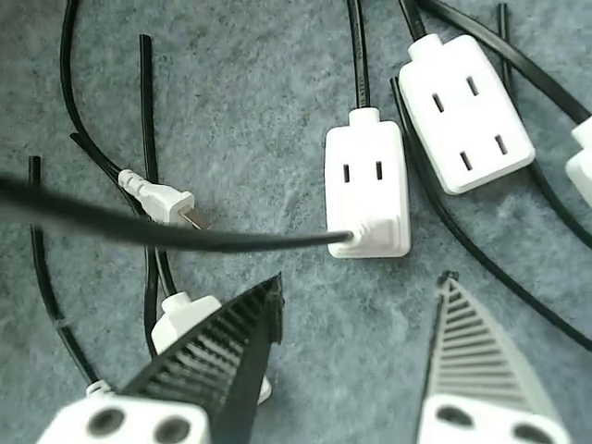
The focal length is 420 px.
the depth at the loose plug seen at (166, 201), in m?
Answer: 0.176 metres
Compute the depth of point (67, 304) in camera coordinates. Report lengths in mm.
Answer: 216 millimetres
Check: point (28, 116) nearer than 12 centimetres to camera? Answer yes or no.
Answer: no
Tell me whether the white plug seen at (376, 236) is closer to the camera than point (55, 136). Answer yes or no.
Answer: yes
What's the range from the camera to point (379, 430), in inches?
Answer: 6.5 inches
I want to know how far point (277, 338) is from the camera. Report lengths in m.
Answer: 0.121 metres
